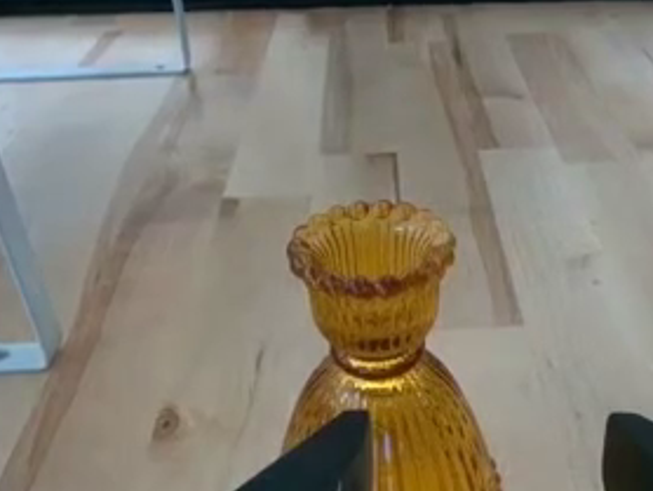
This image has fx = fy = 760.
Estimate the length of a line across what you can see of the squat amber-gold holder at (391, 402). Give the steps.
True size ≈ 4.5 cm
Opposite edges: (293, 416), (457, 385)
Apparent size = sqrt((457 - 293)^2 + (416 - 385)^2) = 167 px
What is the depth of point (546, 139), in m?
0.435
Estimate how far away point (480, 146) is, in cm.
42.8
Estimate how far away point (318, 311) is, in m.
0.177
